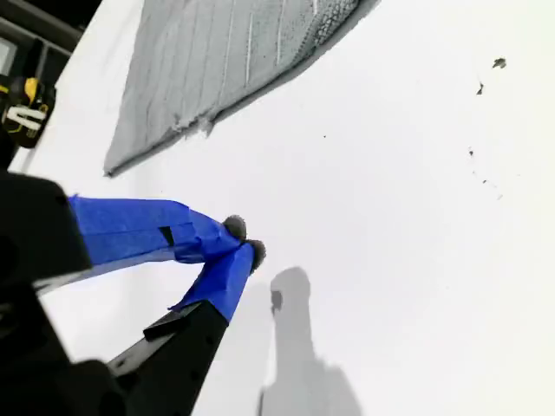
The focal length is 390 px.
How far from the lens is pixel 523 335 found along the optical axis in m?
0.10

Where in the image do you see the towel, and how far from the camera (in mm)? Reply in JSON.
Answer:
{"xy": [217, 61], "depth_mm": 252}

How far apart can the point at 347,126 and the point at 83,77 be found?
0.48 m

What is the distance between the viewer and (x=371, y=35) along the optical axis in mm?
163

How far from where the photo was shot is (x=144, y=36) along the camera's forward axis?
14.57 inches

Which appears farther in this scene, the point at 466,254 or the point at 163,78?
the point at 163,78

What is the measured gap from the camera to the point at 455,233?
0.12 metres

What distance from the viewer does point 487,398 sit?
0.10 m

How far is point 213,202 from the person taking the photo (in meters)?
0.21

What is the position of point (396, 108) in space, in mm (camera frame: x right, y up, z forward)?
(43, 36, 144)

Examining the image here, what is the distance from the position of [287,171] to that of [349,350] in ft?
0.27

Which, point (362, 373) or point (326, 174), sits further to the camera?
point (326, 174)

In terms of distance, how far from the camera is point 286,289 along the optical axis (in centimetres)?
15.8

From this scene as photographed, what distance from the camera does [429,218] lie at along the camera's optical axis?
0.12 meters

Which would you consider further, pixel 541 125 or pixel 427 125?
pixel 427 125

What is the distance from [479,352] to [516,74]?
0.08m

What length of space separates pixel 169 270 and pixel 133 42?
0.911ft

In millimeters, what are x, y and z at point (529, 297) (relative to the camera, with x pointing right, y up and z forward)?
(63, -23, 99)
